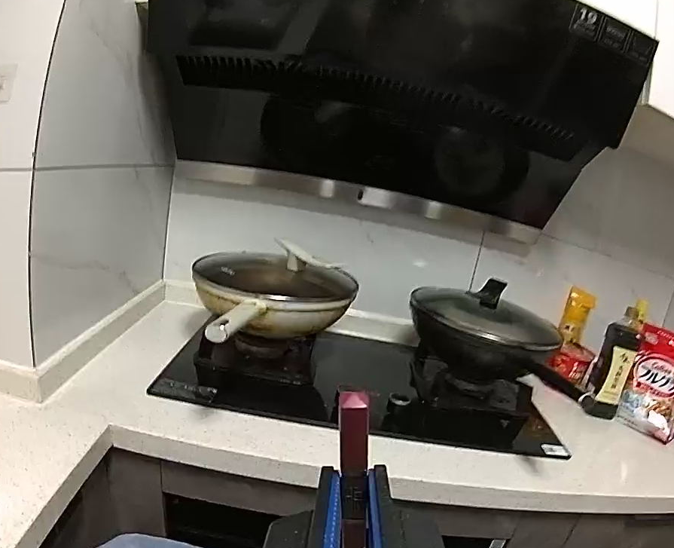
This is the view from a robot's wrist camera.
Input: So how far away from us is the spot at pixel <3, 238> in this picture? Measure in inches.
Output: 22.1
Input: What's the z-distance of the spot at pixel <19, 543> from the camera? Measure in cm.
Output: 35.0
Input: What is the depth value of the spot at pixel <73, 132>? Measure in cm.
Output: 62.6
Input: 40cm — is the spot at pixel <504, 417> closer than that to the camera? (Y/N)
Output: N
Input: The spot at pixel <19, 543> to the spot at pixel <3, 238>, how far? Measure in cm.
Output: 42.9
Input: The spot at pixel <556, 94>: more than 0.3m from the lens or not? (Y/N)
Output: Y
